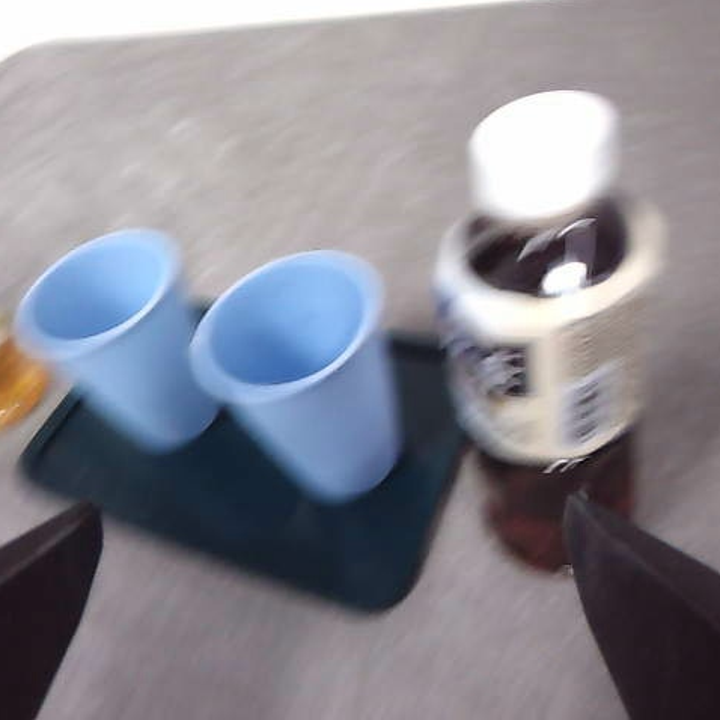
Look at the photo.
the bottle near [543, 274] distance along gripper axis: 3.1 in.
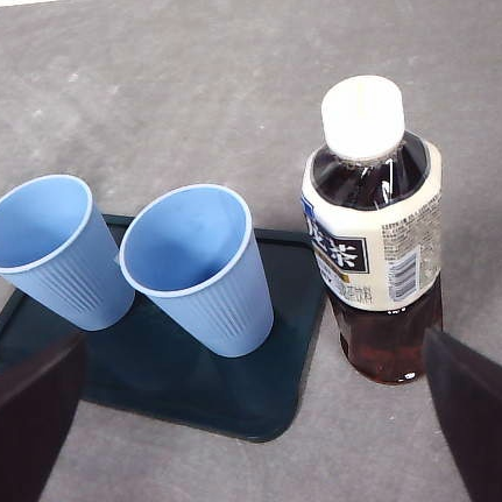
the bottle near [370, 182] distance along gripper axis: 3.8 in.
